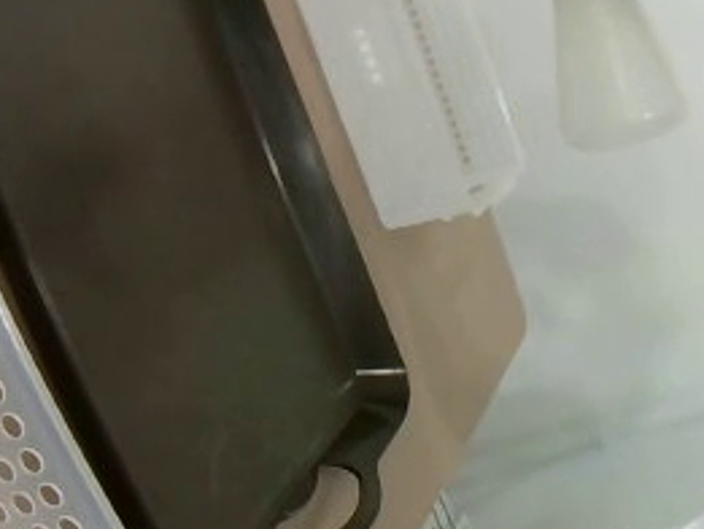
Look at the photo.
depth to the spot at pixel column 489, row 17: 166.9 centimeters
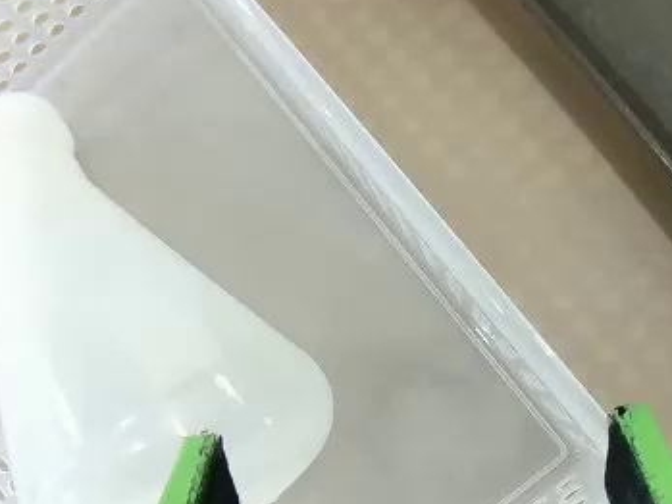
depth to the spot at pixel column 655, row 326: 22.6 centimeters
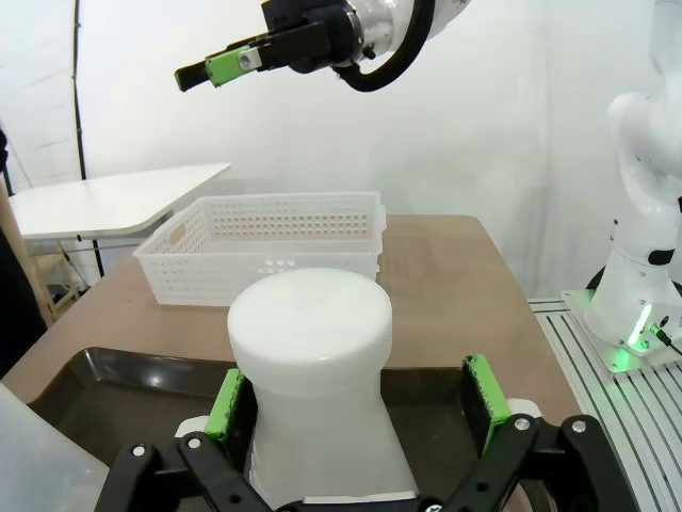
depth to the spot at pixel column 61, row 484: 14.7 centimeters
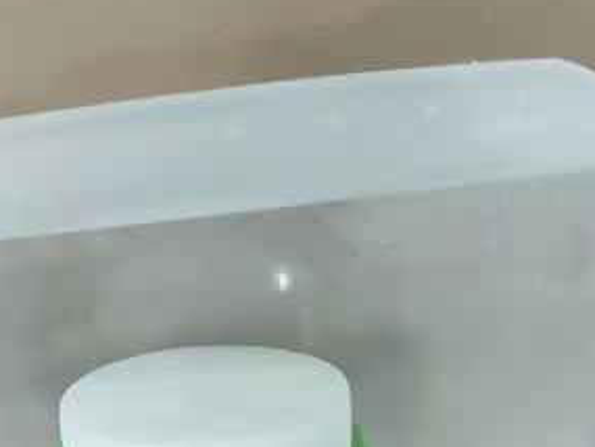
depth to the spot at pixel column 516, row 326: 16.3 centimeters
